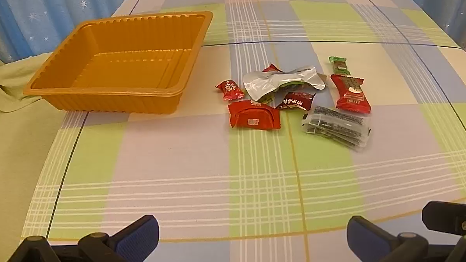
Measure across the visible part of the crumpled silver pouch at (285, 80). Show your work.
Real size ≈ 11.1 cm
Endpoints: (244, 88), (319, 75)
Size in pixels = sqrt((319 - 244)^2 + (88 - 75)^2) = 76 px
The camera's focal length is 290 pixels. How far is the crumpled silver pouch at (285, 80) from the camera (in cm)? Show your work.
Distance from the camera = focal length * real size / size in pixels = 290 * 11.1 / 76 = 42.4 cm
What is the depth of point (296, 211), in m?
0.301
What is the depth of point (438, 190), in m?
0.309
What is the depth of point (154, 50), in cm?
48.4
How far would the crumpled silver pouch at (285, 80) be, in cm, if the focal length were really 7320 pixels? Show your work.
Distance from the camera = focal length * real size / size in pixels = 7320 * 11.1 / 76 = 1069.1 cm
